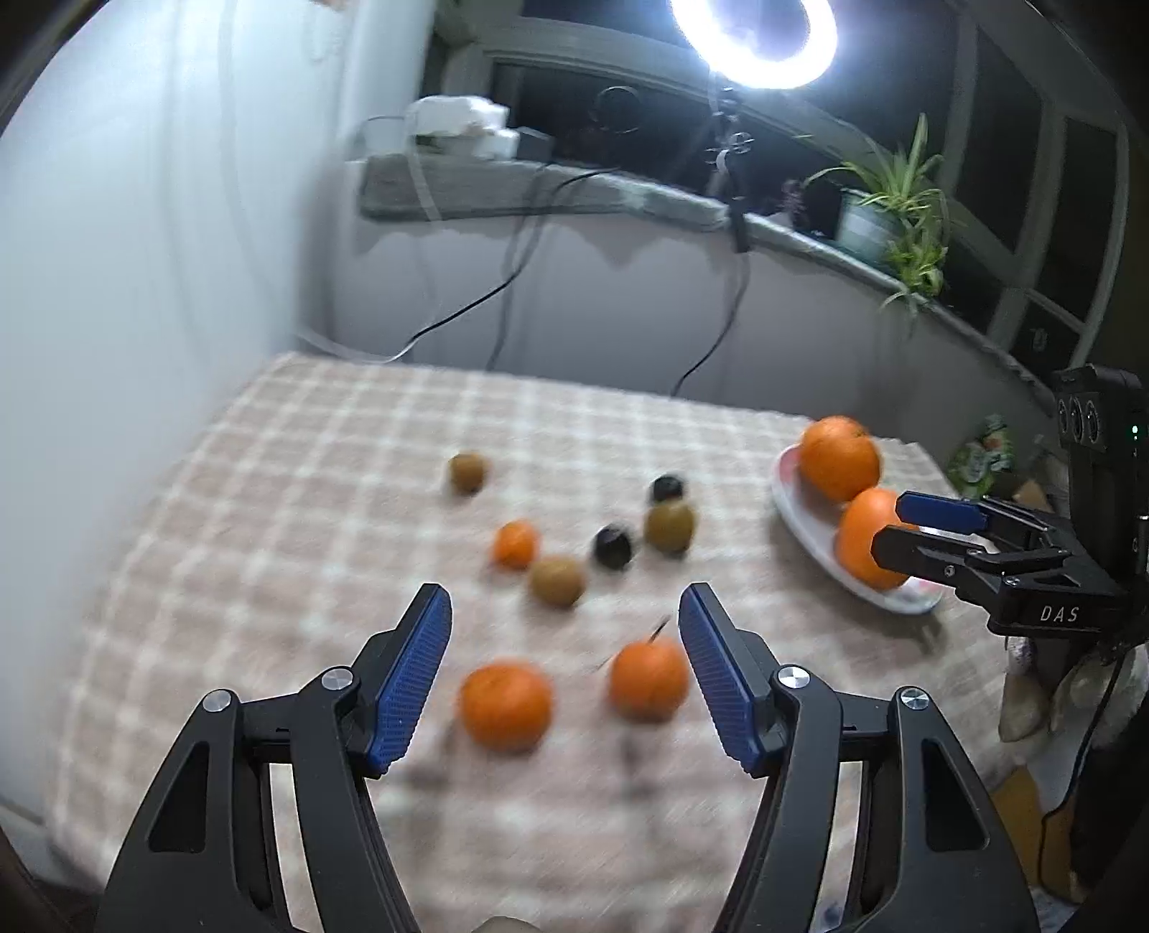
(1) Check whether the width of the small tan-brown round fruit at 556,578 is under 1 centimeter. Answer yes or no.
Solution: no
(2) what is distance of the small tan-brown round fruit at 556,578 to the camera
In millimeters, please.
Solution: 214
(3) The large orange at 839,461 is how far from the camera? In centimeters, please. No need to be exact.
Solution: 28
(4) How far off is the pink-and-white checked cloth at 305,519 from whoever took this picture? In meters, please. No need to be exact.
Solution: 0.23
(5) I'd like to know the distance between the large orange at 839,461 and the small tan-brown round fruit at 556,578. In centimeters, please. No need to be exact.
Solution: 22
